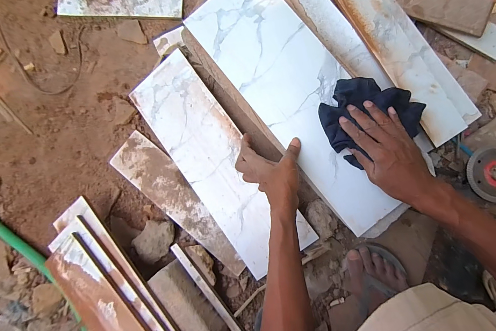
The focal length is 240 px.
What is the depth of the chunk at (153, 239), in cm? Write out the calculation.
Opposite edges: (152, 220), (152, 264)
Actual span ≈ 9.8 cm
Span in the image = 264 - 220 = 44 px
Depth = focal length · actual span / span in the image = 240 · 9.8 / 44 = 53.5 cm
